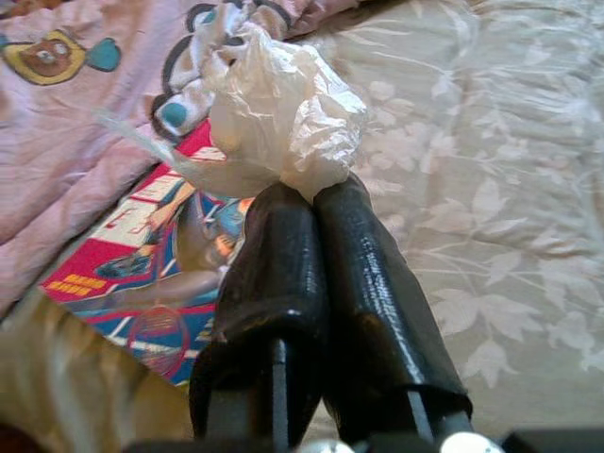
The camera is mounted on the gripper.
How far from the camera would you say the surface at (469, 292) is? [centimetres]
Around 27.4 cm.
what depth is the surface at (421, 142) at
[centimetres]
Maybe 35.6 cm.
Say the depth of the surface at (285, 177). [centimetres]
Its depth is about 7.8 cm.
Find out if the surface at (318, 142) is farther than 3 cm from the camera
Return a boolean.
True
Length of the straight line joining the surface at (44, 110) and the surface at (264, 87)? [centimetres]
Roughly 36.5 cm in a straight line.
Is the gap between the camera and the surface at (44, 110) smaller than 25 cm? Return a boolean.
False
